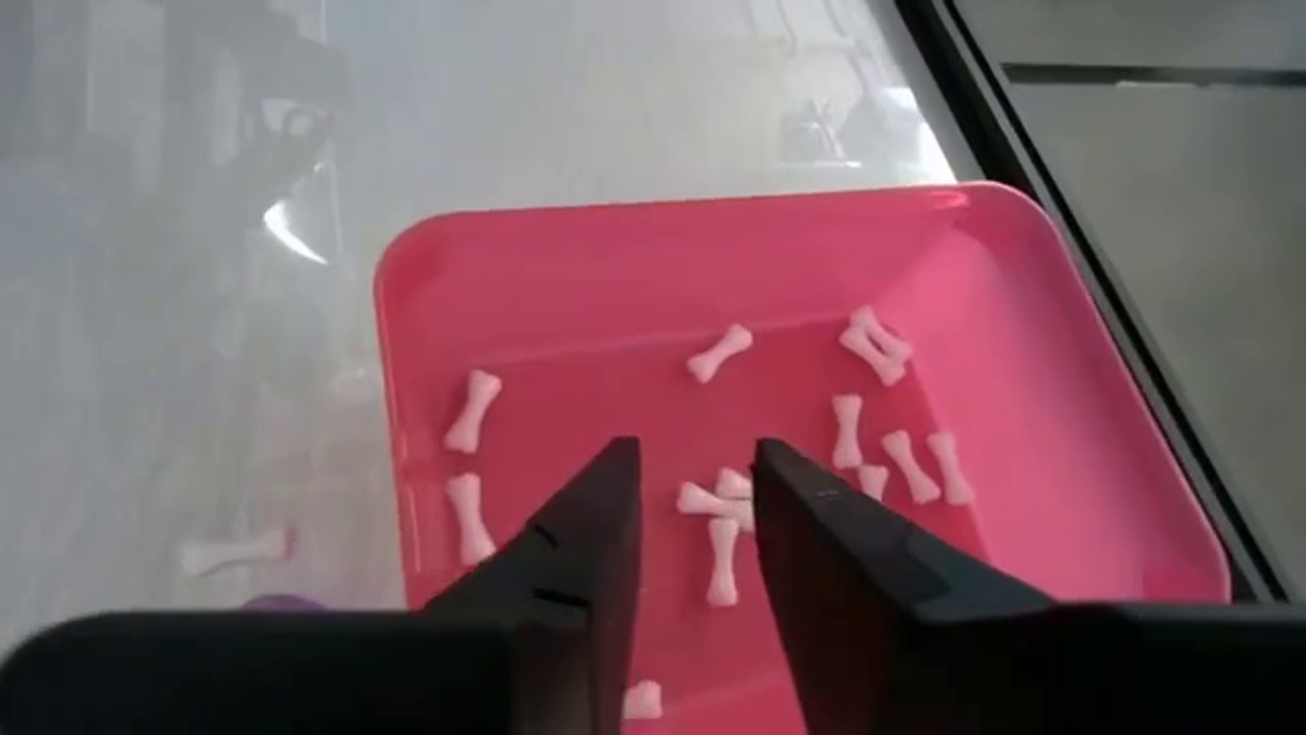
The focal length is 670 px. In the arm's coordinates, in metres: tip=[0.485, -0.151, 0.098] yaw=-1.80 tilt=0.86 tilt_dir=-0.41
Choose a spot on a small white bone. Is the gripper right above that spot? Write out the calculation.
Small white bone: pixel (894, 442)
Where the gripper would land: (622, 576)
Error right in the picture ≈ 0.089 m
Error up in the picture ≈ 0.045 m
Picture right, in the arm's axes = (cos(yaw), sin(yaw)) = (cos(-1.80), sin(-1.80)) = (-0.227, -0.974)
Picture up, in the arm's axes = (-sin(yaw), cos(yaw)) = (0.974, -0.227)
Move = error right × picture right + error up × picture up = 0.089 × (-0.227, -0.974) + 0.045 × (0.974, -0.227) = (0.024, -0.097) m
Target = tip + move = (0.485, -0.151) + (0.024, -0.097) = (0.509, -0.248) m
Length of the move = √(0.024² + (-0.097)²) = 0.100 m
Lined up (within 0.02 m)? 0.100 ≥ 0.02, so no
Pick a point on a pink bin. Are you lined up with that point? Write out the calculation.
Pink bin: pixel (568, 299)
Where the gripper would land: (622, 576)
Error right in the picture ≈ -0.022 m
Error up in the picture ≈ 0.070 m
Picture right, in the arm's axes = (cos(yaw), sin(yaw)) = (cos(-1.80), sin(-1.80)) = (-0.227, -0.974)
Picture up, in the arm's axes = (-sin(yaw), cos(yaw)) = (0.974, -0.227)
Move = error right × picture right + error up × picture up = -0.022 × (-0.227, -0.974) + 0.070 × (0.974, -0.227) = (0.073, 0.006) m
Target = tip + move = (0.485, -0.151) + (0.073, 0.006) = (0.558, -0.145) m
Length of the move = √(0.073² + 0.006²) = 0.073 m
Lined up (within 0.02 m)? 0.073 ≥ 0.02, so no
